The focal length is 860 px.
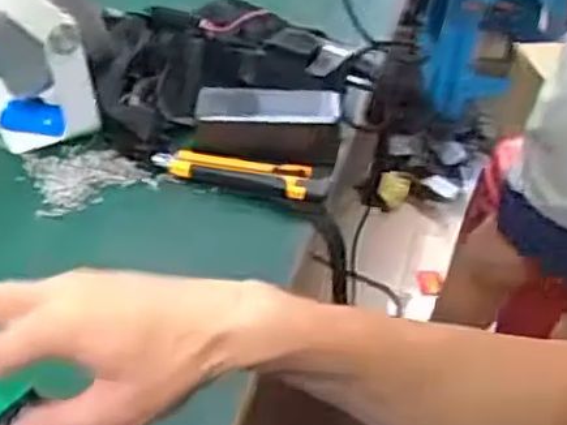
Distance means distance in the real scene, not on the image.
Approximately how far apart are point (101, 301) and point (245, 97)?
43.8cm

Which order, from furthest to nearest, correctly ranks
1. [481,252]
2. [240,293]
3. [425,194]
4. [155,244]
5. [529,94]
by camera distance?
[529,94], [425,194], [481,252], [155,244], [240,293]

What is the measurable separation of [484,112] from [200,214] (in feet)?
4.827

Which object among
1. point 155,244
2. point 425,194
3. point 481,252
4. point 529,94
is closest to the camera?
point 155,244

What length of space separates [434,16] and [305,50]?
126.5 cm

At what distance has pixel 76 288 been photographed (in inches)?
15.27

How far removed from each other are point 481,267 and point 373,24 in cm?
35.9

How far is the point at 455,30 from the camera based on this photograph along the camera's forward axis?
201.4 centimetres

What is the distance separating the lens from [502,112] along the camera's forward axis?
210.0 centimetres

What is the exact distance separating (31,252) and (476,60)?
5.626 ft

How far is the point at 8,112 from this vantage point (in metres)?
0.800

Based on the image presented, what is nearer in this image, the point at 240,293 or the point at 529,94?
the point at 240,293

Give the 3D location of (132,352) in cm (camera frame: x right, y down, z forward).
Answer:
(-6.5, 6.0, 37.0)

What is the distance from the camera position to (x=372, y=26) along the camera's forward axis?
1.189 meters

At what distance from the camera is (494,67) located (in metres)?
2.237

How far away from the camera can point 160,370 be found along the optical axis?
37.2cm

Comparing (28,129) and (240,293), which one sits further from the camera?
(28,129)

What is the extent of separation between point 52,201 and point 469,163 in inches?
53.18

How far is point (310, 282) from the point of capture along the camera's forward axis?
72.9cm

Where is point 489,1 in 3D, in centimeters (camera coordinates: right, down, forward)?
(49.1, -50.3, 207.6)

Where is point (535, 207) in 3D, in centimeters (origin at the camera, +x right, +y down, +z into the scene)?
(26.7, -0.5, 93.8)

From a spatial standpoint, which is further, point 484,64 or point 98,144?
point 484,64

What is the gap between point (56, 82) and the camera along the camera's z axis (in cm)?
75.0
